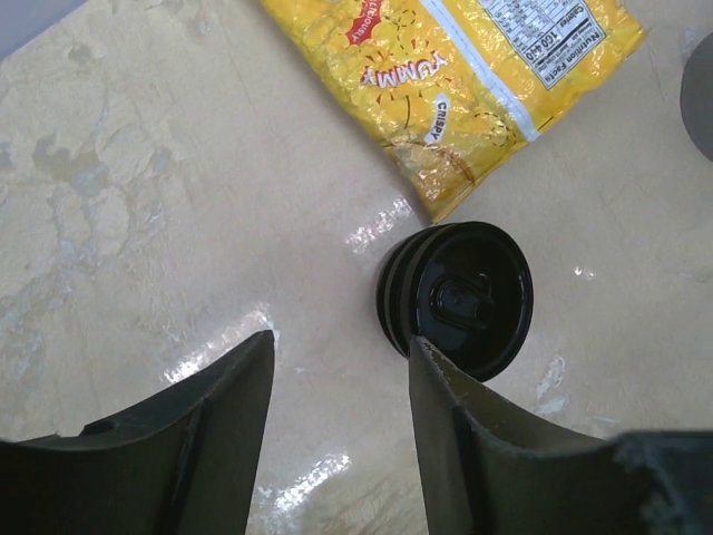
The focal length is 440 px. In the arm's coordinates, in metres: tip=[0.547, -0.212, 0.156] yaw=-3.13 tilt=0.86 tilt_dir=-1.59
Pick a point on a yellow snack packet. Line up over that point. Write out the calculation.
Yellow snack packet: pixel (453, 83)
Going straight down, the gripper lands at: (340, 311)
Gap right in the picture ≈ 0.067 m
Gap up in the picture ≈ 0.138 m
Picture right, in the arm's axes = (cos(yaw), sin(yaw)) = (cos(-3.13), sin(-3.13)) = (-1.000, -0.012)
Picture up, in the arm's axes = (-sin(yaw), cos(yaw)) = (0.012, -1.000)
Move = gap right · picture right + gap up · picture up = 0.067 · (-1.000, -0.012) + 0.138 · (0.012, -1.000) = (-0.065, -0.139) m
Goal = tip + move = (0.547, -0.212) + (-0.065, -0.139) = (0.482, -0.351) m
Length of the move = √((-0.065)² + (-0.139)²) = 0.153 m
Lined up before moving (within 0.02 m)? 0.153 ≥ 0.02, so no
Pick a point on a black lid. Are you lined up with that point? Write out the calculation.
Black lid: pixel (466, 290)
Going straight down, the gripper lands at: (340, 311)
Gap right in the picture ≈ 0.074 m
Gap up in the picture ≈ 0.015 m
Picture right, in the arm's axes = (cos(yaw), sin(yaw)) = (cos(-3.13), sin(-3.13)) = (-1.000, -0.012)
Picture up, in the arm's axes = (-sin(yaw), cos(yaw)) = (0.012, -1.000)
Move = gap right · picture right + gap up · picture up = 0.074 · (-1.000, -0.012) + 0.015 · (0.012, -1.000) = (-0.074, -0.016) m
Goal = tip + move = (0.547, -0.212) + (-0.074, -0.016) = (0.473, -0.228) m
Length of the move = √((-0.074)² + (-0.016)²) = 0.076 m
Lined up (within 0.02 m)? 0.076 ≥ 0.02, so no
